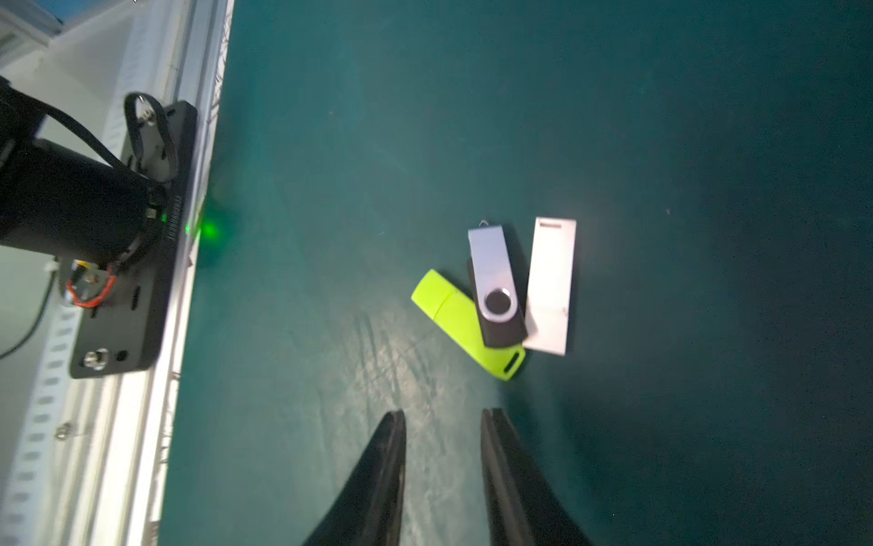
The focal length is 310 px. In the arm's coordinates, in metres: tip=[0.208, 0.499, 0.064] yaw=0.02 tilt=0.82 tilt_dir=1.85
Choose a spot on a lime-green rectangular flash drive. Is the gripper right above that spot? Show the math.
Lime-green rectangular flash drive: at (441, 300)
Where the gripper would land: (464, 416)
Offset right in the picture ~ -0.009 m
Offset up in the picture ~ 0.049 m
Picture right, in the arm's axes = (cos(yaw), sin(yaw)) = (cos(0.02), sin(0.02)) = (1.000, 0.020)
Picture up, in the arm's axes = (-sin(yaw), cos(yaw)) = (-0.020, 1.000)
Move = offset right * picture right + offset up * picture up = -0.009 * (1.000, 0.020) + 0.049 * (-0.020, 1.000) = (-0.010, 0.049) m
New position = tip + move = (0.208, 0.499) + (-0.010, 0.049) = (0.198, 0.548) m
Length of the move = sqrt((-0.010)**2 + 0.049**2) = 0.050 m
Lined up (within 0.02 m)? 0.050 >= 0.02, so no
